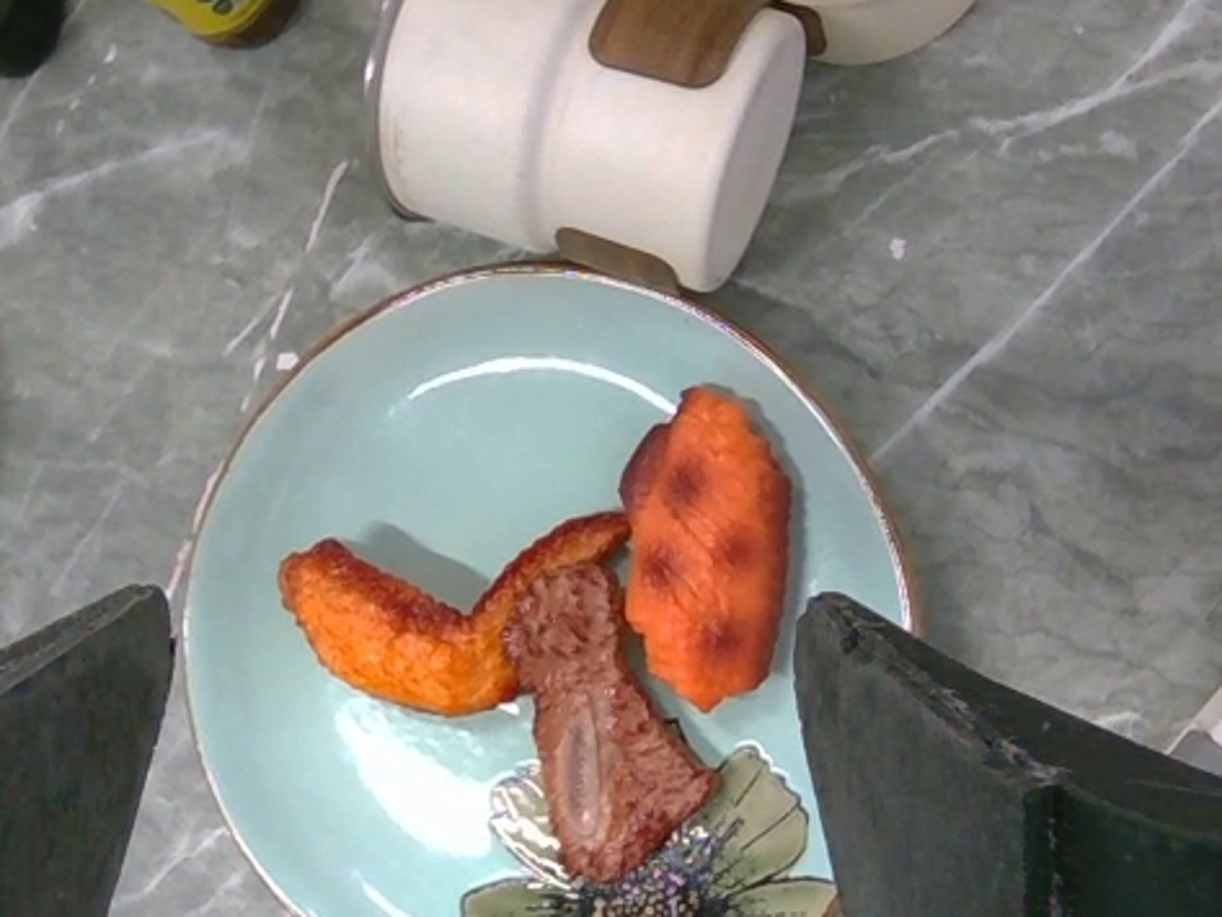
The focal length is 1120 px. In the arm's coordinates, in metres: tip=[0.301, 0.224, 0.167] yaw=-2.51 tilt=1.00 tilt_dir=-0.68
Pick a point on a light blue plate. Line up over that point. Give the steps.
Light blue plate: at (445, 432)
Where the gripper would land: (701, 593)
Error right in the picture ~ -0.075 m
Error up in the picture ~ 0.044 m
Picture right, in the arm's axes = (cos(yaw), sin(yaw)) = (cos(-2.51), sin(-2.51)) = (-0.807, -0.590)
Picture up, in the arm's axes = (-sin(yaw), cos(yaw)) = (0.590, -0.807)
Move = error right * picture right + error up * picture up = -0.075 * (-0.807, -0.590) + 0.044 * (0.590, -0.807) = (0.086, 0.009) m
Target = tip + move = (0.301, 0.224) + (0.086, 0.009) = (0.387, 0.233) m
Length of the move = sqrt(0.086**2 + 0.009**2) = 0.086 m
Lined up before moving (within 0.02 m)? 0.086 >= 0.02, so no
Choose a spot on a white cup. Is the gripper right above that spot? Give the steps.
White cup: at (574, 130)
Where the gripper would land: (701, 593)
Error right in the picture ~ -0.017 m
Error up in the picture ~ 0.100 m
Picture right, in the arm's axes = (cos(yaw), sin(yaw)) = (cos(-2.51), sin(-2.51)) = (-0.807, -0.590)
Picture up, in the arm's axes = (-sin(yaw), cos(yaw)) = (0.590, -0.807)
Move = error right * picture right + error up * picture up = -0.017 * (-0.807, -0.590) + 0.100 * (0.590, -0.807) = (0.073, -0.071) m
Target = tip + move = (0.301, 0.224) + (0.073, -0.071) = (0.374, 0.153) m
Length of the move = sqrt(0.073**2 + (-0.071)**2) = 0.102 m
Lined up (within 0.02 m)? 0.102 >= 0.02, so no
